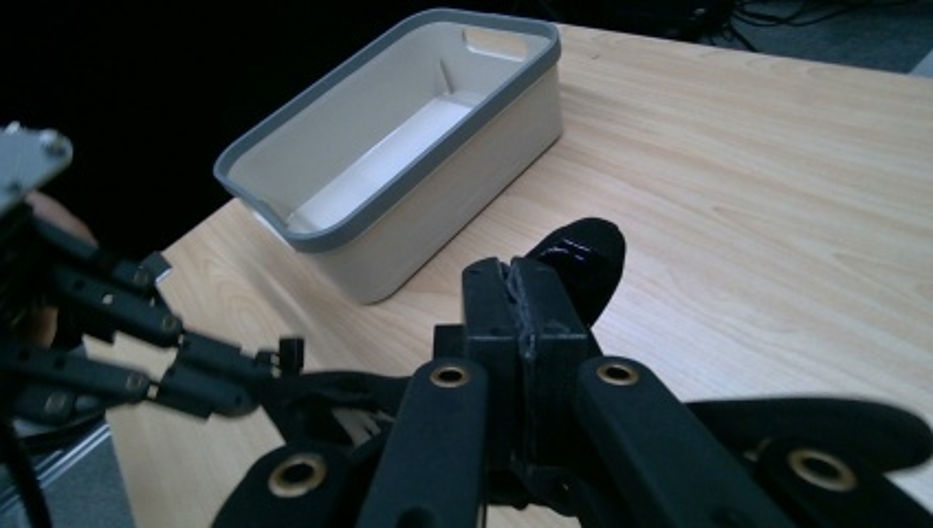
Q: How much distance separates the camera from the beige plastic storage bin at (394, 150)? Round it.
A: 49cm.
